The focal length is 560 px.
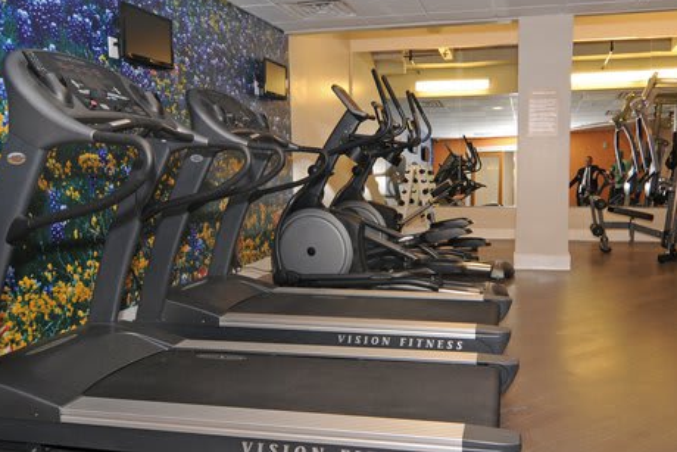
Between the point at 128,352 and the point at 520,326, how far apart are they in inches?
93.1

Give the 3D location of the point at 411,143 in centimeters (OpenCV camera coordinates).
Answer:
(63, -69, 465)

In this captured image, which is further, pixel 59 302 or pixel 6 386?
pixel 59 302

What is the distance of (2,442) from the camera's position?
2.30 metres

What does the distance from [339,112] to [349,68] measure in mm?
874

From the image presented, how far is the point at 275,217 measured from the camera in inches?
234

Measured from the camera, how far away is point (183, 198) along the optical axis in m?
2.69

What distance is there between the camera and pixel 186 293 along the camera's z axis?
10.9 ft

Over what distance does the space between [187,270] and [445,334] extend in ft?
7.94

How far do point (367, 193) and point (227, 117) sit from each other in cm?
511

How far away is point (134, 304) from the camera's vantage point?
3.95 meters

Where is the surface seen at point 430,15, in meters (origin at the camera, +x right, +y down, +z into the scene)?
(0.90, -2.02, 5.28)

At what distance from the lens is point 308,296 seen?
12.0 ft

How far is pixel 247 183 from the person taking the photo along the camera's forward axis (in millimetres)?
3246

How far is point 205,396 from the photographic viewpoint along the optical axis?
219cm

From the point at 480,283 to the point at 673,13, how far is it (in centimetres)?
480

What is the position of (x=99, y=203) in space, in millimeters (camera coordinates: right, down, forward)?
(-781, -73, 1947)

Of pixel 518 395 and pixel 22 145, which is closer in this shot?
pixel 22 145

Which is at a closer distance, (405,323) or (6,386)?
(6,386)

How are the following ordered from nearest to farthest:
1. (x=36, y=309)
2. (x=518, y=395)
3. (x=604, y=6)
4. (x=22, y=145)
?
(x=22, y=145), (x=518, y=395), (x=36, y=309), (x=604, y=6)

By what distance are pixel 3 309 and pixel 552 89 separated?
4.88 meters

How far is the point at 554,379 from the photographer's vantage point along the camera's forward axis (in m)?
2.67

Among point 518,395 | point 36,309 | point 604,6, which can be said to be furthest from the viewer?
point 604,6
